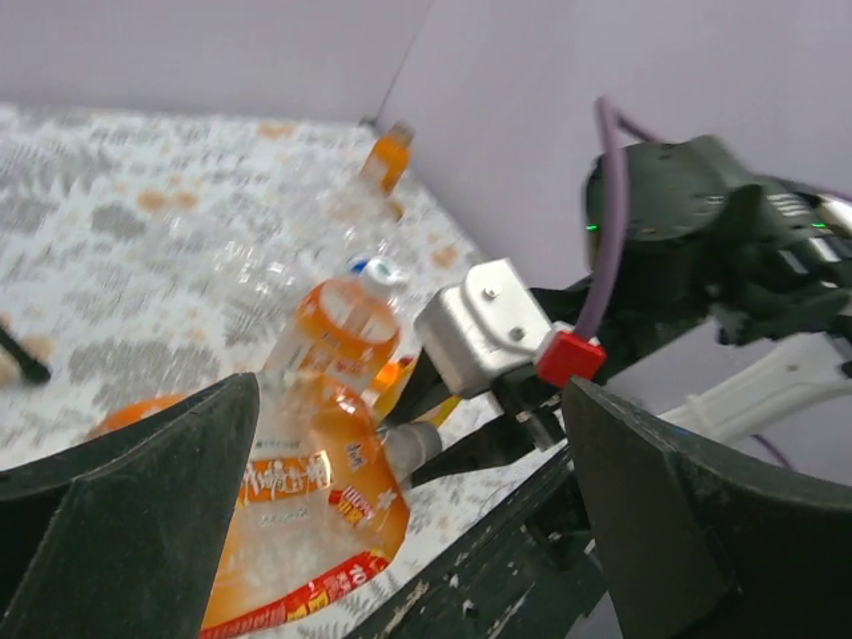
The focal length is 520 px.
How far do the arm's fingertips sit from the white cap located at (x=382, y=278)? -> The gap from the gripper tips to the white cap located at (x=382, y=278) is around 11.1 inches.
